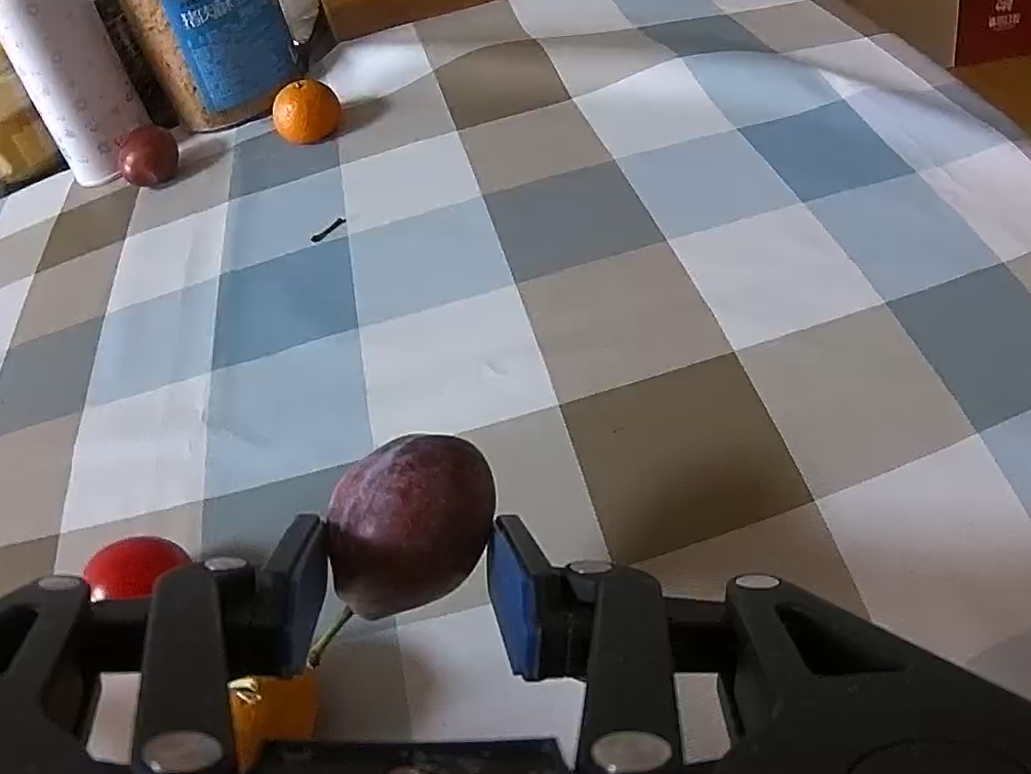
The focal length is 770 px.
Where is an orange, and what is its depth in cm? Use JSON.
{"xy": [303, 110], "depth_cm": 40.0}
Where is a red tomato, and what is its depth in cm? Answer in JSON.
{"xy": [121, 569], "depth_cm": 21.1}
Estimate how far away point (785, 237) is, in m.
0.27
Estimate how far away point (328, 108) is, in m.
0.40
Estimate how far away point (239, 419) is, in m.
0.28
